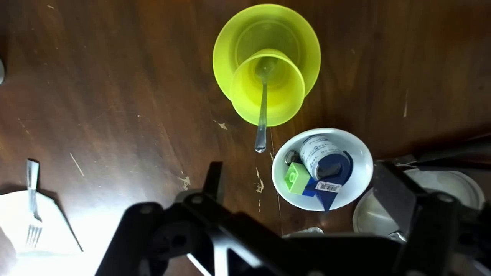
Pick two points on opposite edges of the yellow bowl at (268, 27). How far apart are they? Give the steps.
Real span ≈ 12.6 cm
Edge pixels: (213, 53), (319, 48)
Span in pixels = sqrt((319 - 213)^2 + (53 - 48)^2) = 106 px
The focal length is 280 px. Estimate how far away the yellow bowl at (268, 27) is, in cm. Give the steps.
Distance = focal length * real span / span in pixels = 280 * 12.6 / 106 = 33.3 cm
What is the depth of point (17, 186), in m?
0.51
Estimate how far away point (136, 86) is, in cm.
39.6
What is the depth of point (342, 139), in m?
0.38
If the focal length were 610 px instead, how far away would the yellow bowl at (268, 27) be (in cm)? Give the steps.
Distance = focal length * real span / span in pixels = 610 * 12.6 / 106 = 72.5 cm
